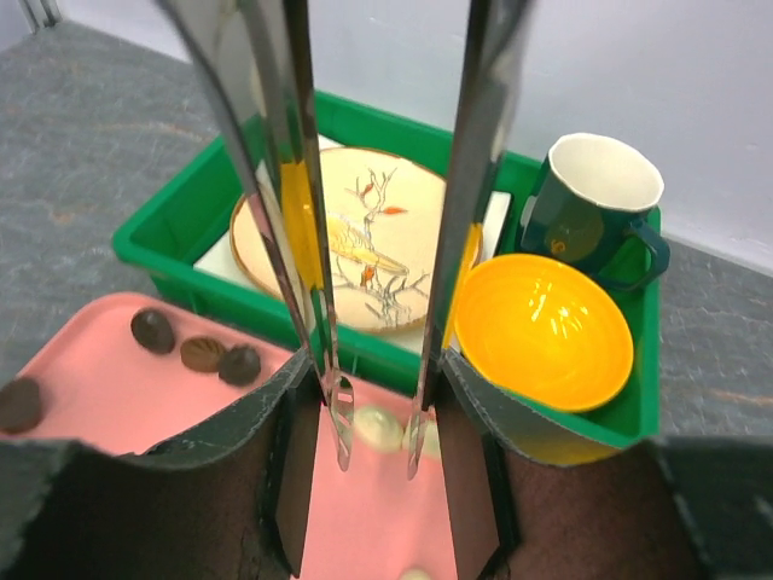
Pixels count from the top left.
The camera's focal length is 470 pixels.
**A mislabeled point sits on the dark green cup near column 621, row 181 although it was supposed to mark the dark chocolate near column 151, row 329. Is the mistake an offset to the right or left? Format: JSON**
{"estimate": "right"}

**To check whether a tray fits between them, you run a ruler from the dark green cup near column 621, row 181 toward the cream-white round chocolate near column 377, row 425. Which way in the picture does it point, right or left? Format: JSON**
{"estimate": "left"}

